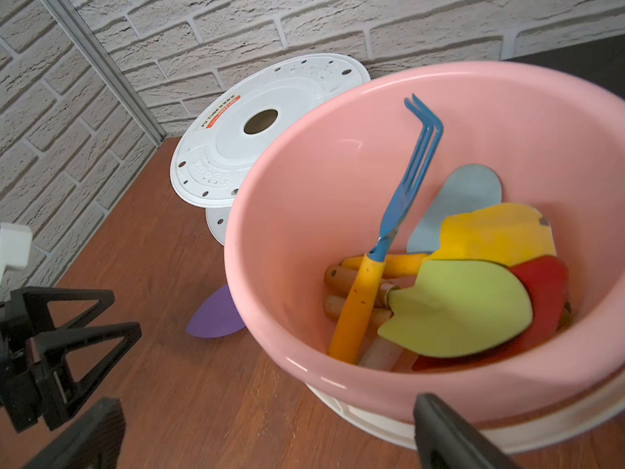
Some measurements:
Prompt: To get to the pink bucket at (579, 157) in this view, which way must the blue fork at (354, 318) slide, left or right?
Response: right

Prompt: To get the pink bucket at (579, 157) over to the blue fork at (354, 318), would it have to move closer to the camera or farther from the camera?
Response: farther

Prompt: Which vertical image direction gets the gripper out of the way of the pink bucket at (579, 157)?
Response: down

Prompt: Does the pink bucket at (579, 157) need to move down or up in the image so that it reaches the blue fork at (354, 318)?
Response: down

